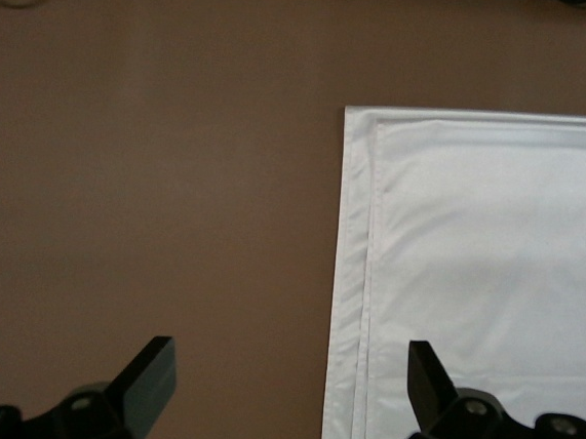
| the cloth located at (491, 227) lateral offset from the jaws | Right 245mm. |
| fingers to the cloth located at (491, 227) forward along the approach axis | 376mm. |
